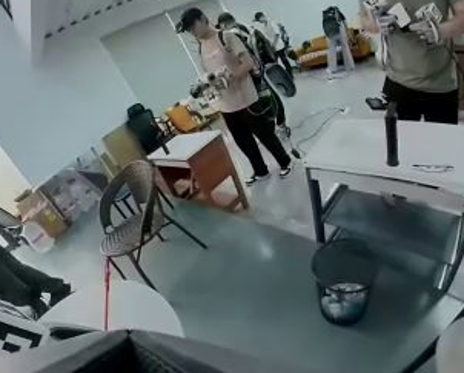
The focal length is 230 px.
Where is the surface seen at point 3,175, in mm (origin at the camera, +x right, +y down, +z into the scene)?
(-3557, -321, 2541)

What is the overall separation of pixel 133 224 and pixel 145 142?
2925 millimetres

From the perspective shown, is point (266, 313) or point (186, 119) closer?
point (266, 313)

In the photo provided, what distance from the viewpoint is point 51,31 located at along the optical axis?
257.0 centimetres

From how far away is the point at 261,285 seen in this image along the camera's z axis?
1176 millimetres

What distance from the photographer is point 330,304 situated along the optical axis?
0.920m

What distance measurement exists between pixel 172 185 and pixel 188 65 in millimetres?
3577

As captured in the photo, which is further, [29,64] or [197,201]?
[29,64]

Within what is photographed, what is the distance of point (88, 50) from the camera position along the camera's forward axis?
3.160m

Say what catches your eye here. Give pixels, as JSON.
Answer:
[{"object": "stick", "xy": [108, 291]}]

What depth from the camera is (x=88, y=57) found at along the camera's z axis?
3175 millimetres

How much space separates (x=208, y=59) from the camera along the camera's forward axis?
77.32 inches

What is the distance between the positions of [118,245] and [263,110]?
5.628ft

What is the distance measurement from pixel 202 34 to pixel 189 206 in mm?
1455

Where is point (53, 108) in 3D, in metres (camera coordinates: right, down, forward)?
(-2.623, -1.336, 2.828)

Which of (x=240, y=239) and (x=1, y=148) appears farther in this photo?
(x=1, y=148)

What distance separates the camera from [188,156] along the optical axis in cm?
171.0

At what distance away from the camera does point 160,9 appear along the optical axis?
4.054 metres
